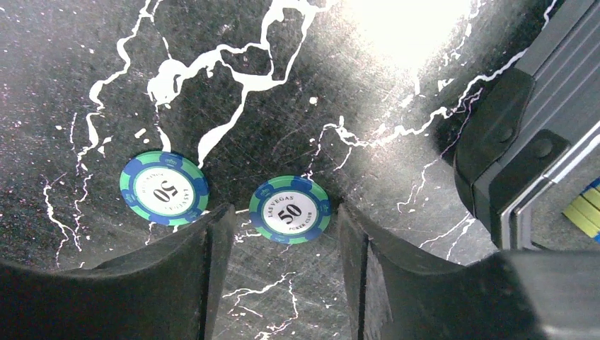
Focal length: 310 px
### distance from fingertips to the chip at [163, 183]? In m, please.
0.057m.

